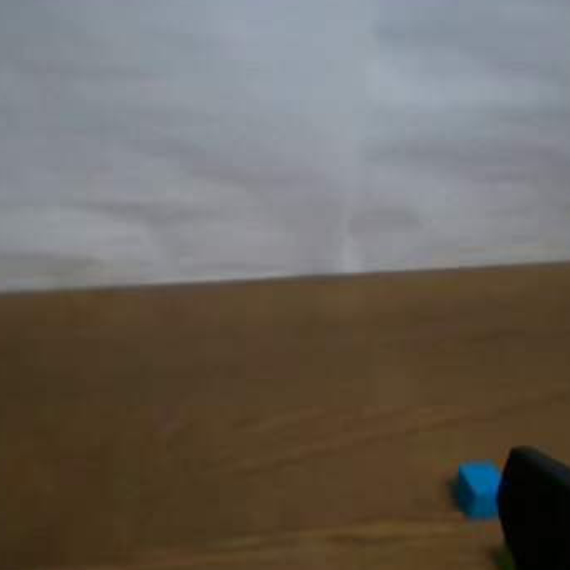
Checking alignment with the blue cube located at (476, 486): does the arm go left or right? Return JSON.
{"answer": "right"}
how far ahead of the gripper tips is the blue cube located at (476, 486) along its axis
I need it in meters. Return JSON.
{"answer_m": 0.219}
